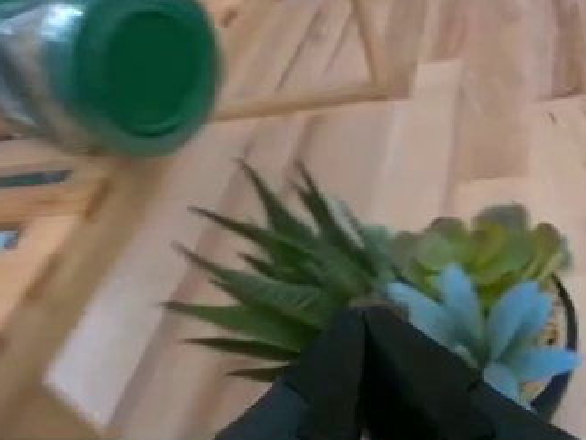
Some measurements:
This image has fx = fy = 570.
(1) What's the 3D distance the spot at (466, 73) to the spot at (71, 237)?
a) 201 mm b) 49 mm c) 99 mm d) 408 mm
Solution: d
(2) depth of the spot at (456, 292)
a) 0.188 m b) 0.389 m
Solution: a
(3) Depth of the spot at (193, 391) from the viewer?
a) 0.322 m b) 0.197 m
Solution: a
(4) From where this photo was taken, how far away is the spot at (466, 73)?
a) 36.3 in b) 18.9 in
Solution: b
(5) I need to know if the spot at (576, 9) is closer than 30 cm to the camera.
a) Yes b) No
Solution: b
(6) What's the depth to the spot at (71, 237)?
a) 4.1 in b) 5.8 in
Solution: b
